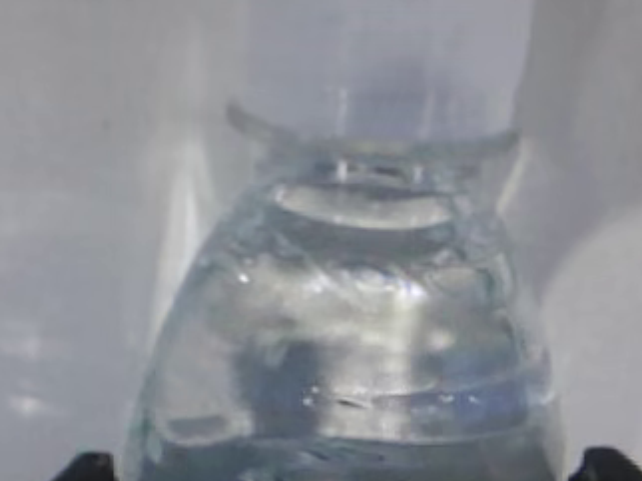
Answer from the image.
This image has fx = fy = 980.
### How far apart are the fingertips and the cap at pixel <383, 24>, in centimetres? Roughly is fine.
6 centimetres

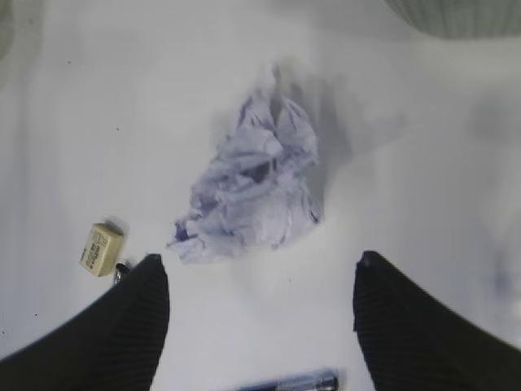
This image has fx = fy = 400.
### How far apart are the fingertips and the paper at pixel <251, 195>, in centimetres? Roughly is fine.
8 centimetres

